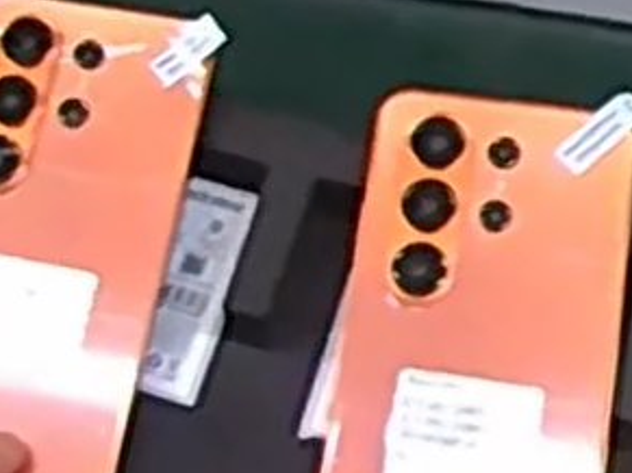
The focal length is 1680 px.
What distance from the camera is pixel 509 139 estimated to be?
499mm

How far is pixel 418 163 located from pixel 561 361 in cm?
7.1

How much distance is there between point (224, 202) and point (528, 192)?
0.096 meters

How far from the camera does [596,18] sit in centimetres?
54.6

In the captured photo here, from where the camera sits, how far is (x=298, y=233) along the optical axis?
19.78 inches

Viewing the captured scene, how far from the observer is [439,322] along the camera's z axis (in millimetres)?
483

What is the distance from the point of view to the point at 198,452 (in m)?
0.488

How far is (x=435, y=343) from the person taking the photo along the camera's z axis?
48.2cm

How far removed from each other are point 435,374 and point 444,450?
2.2 cm

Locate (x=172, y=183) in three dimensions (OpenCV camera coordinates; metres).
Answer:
(-0.043, -0.016, 0.500)

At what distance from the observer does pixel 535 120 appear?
502 mm

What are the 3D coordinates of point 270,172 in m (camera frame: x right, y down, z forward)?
(-0.014, -0.019, 0.509)

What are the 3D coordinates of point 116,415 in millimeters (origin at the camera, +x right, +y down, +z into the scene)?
(-58, 52, 487)

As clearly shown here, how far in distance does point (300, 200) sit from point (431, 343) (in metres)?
0.061

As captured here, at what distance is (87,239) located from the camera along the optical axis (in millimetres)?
495

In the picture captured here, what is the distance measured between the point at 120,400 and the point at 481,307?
0.355 ft

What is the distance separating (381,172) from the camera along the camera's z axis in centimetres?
49.0

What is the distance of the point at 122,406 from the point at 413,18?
16.2cm
